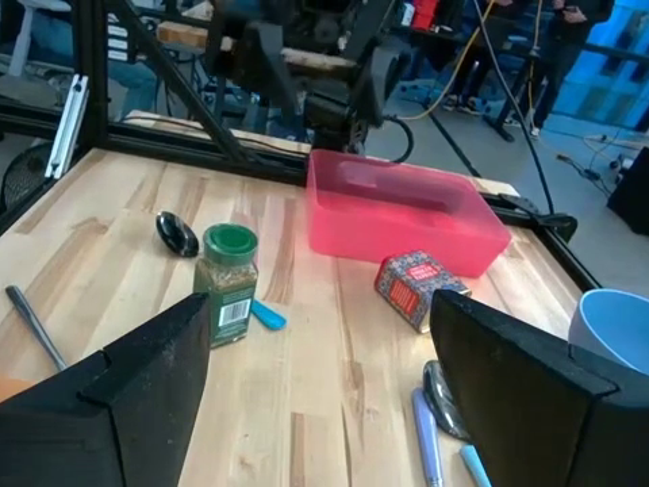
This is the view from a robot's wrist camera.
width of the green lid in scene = 41 mm
